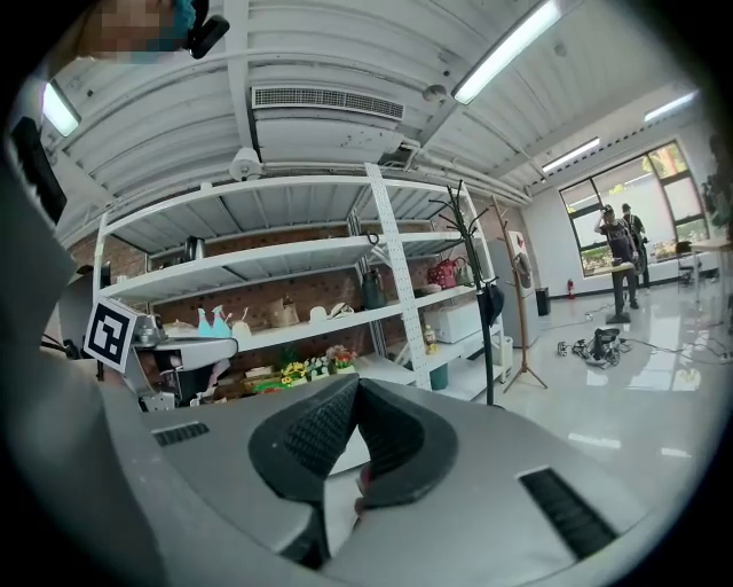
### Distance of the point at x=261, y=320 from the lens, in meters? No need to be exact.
approx. 1.3 metres

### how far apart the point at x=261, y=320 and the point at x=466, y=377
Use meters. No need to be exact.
approx. 1.9 metres

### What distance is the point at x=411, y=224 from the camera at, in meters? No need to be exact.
approx. 1.9 metres

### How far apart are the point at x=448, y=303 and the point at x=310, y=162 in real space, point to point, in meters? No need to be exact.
approx. 2.1 metres

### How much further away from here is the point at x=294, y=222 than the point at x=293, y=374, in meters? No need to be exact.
approx. 0.4 metres

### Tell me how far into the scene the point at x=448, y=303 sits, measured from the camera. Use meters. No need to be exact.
approx. 1.8 metres

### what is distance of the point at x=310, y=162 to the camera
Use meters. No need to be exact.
approx. 1.4 metres

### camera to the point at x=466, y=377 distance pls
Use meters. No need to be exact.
approx. 1.4 metres

